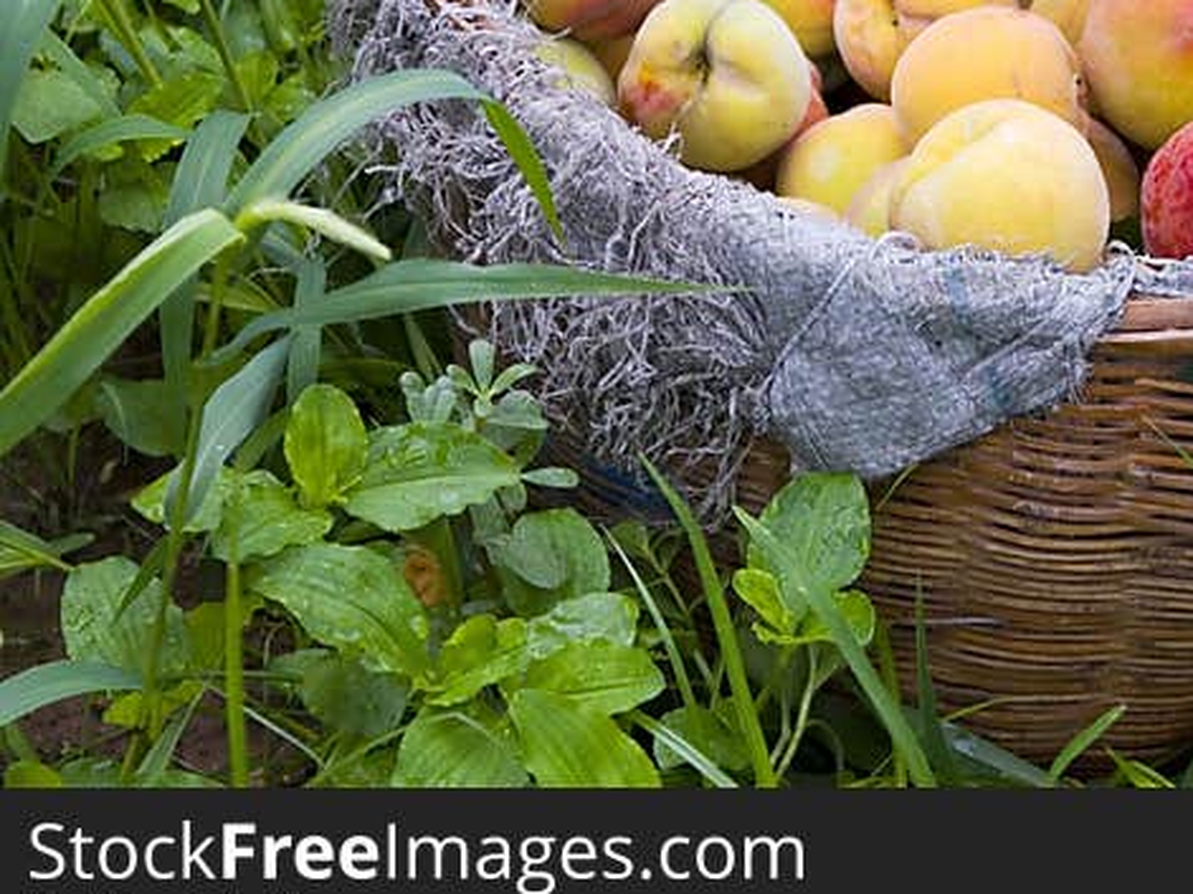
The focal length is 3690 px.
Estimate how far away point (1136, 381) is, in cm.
104.4
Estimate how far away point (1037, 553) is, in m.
1.074
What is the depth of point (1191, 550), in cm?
107.8
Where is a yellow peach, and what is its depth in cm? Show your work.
Position in the image: (1004, 186)
Endpoints: (900, 170), (1108, 201)
Span in pixels = sqrt((1108 - 900)**2 + (201 - 170)**2) = 210 px
Physical span ~ 6.2 cm
Depth = focal length * physical span / span in pixels = 3690 * 6.2 / 210 = 108.9 cm
